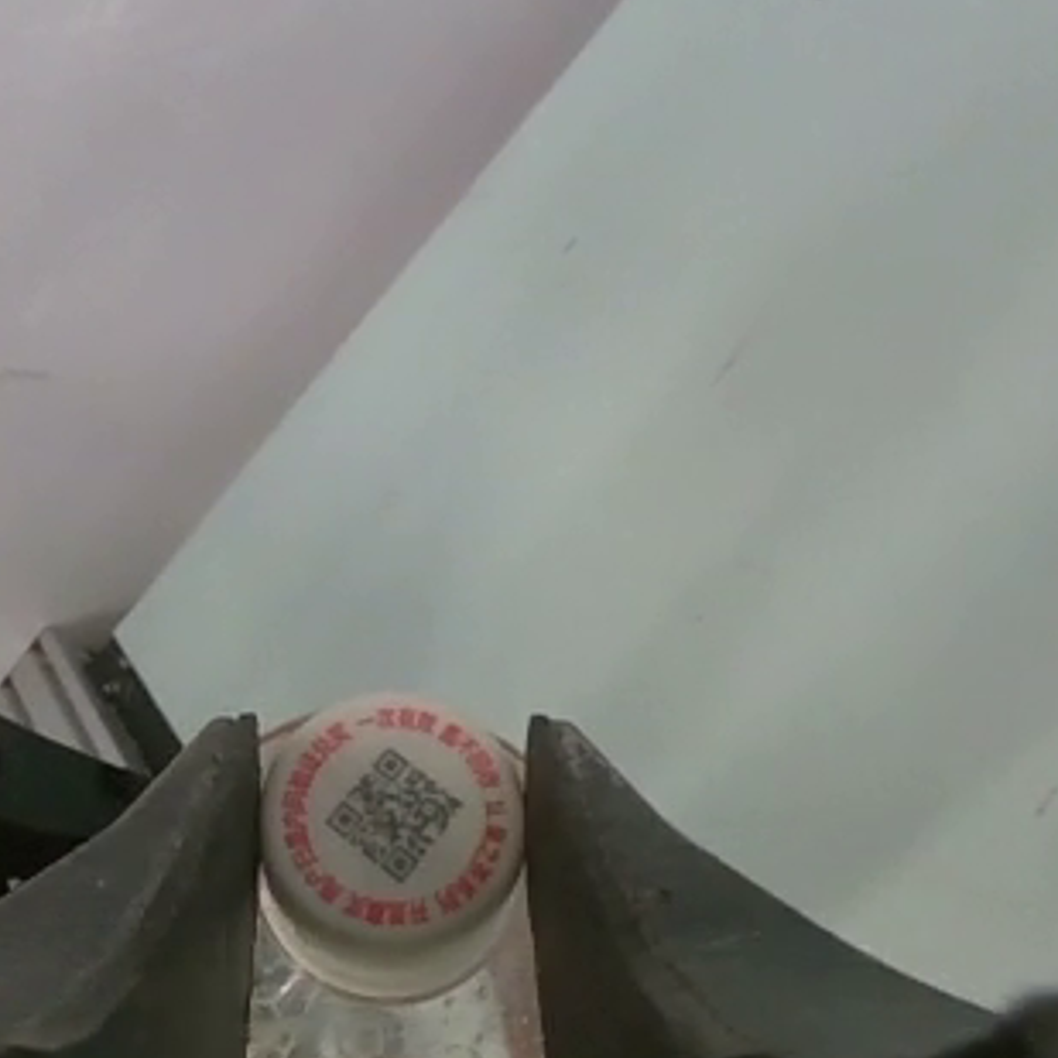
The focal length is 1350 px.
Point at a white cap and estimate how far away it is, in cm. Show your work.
Location: (395, 796)
Opposite edges: (393, 696), (393, 998)
Size in pixels = 998 − 696 = 302 px
Actual size ≈ 3.0 cm
Distance from the camera = focal length × actual size / size in pixels = 1350 × 3.0 / 302 = 13.4 cm
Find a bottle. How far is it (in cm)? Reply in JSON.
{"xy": [395, 1032], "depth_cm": 17.6}
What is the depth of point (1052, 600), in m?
0.447
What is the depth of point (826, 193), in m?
0.593
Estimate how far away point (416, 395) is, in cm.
71.3
